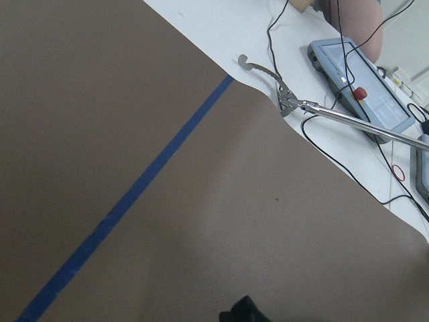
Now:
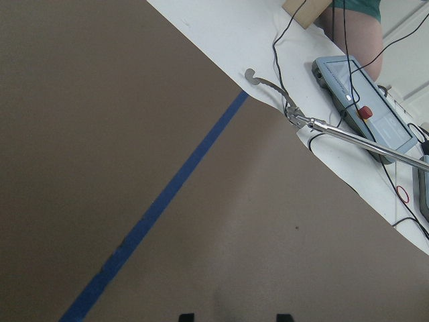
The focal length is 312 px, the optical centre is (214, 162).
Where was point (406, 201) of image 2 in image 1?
[402, 179]
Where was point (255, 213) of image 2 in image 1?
[237, 186]
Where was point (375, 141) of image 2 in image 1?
[369, 121]
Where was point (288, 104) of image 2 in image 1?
[281, 88]
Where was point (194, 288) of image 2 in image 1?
[177, 249]
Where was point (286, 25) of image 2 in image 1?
[281, 10]
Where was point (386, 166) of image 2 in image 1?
[381, 145]
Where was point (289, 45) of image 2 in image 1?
[285, 29]
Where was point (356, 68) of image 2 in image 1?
[352, 49]
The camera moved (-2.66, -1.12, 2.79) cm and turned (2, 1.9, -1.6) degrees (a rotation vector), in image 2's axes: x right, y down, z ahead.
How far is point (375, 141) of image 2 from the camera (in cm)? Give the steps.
In image 1: (369, 121)
Lens distortion: small
Corrected for the turn = (369, 121) rotated by (-2, -1.9, 1.6) degrees = (357, 137)
Parallax in x = 357 - 375 = -18 px
Pixels from centre = 357 - 214 = 143 px
Depth = (focal length * move right - pixels from centre * move ahead) / parallax = (312 * (-2.66) - 143 * 2.79) / (-18) = (-829.92 - 398.97) / (-18) = -1228.89 / (-18) = 68.3 cm
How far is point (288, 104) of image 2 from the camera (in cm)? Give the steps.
In image 1: (281, 88)
Lens distortion: small
Corrected for the turn = (281, 88) rotated by (-2, -1.9, 1.6) degrees = (272, 102)
Parallax in x = 272 - 288 = -16 px
Pixels from centre = 272 - 214 = 58 px
Depth = (focal length * move right - pixels from centre * move ahead) / parallax = (312 * (-2.66) - 58 * 2.79) / (-16) = (-829.92 - 161.82) / (-16) = -991.74 / (-16) = 62.0 cm
